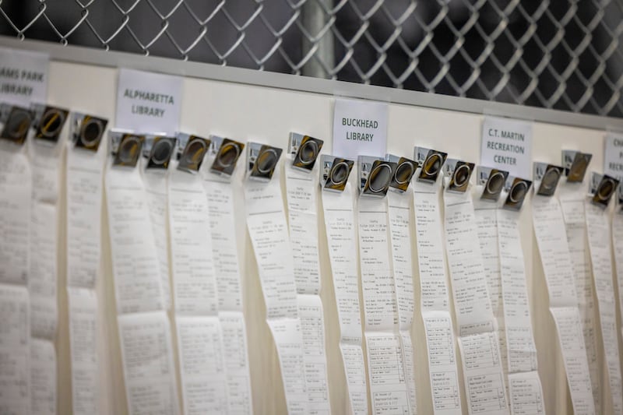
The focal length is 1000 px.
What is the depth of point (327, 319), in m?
2.09
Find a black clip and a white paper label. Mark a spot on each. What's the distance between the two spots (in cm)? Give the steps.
Black clip: pixel (262, 160), depth ≈ 203.8 cm
White paper label: pixel (148, 101), depth ≈ 197.0 cm
Gap in the image plane ≈ 24.8 cm
Depth gap = 203.8 - 197.0 = 6.8 cm
Straight-line distance = √(gap in the image plane² + depth gap²) = √(24.8² + 6.8²) = 25.7 cm
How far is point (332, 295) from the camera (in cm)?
209.8
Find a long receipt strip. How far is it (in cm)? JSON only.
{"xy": [44, 267], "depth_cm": 186.7}
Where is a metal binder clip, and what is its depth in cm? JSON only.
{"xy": [224, 155], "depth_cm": 200.9}
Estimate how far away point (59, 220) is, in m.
1.90
